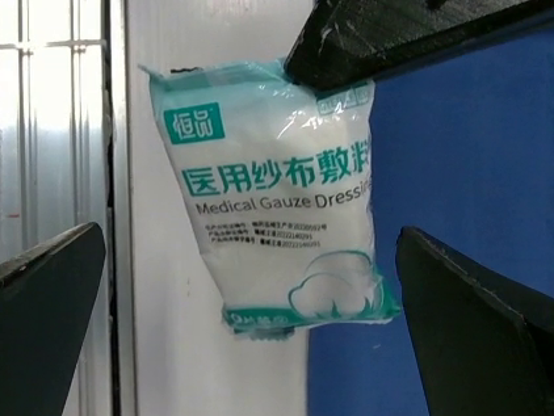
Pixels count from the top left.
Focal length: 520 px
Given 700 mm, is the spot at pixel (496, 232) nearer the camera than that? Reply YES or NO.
YES
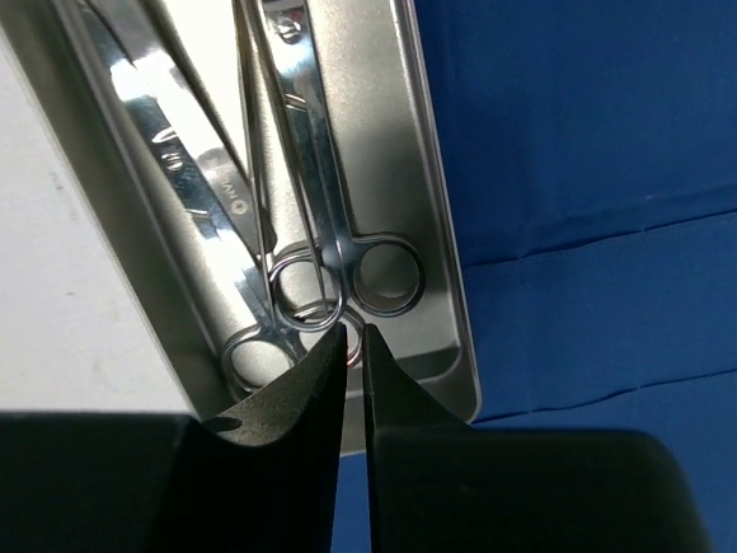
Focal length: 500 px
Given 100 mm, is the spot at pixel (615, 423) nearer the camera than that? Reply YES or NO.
NO
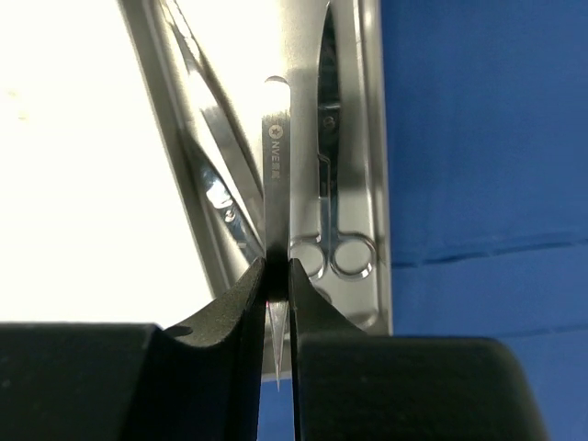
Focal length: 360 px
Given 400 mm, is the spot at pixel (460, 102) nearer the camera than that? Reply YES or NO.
YES
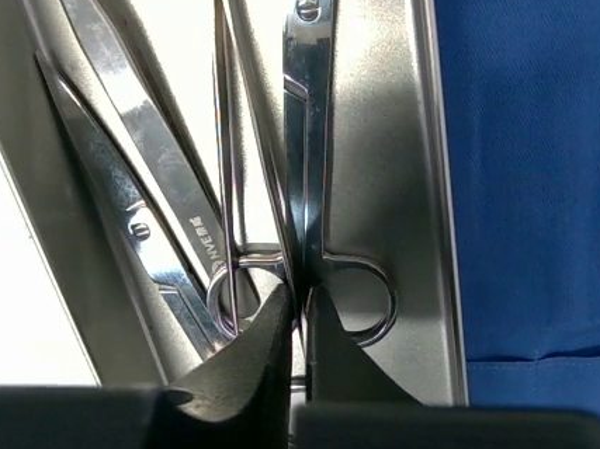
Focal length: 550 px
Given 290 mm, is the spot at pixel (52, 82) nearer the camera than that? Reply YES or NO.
YES
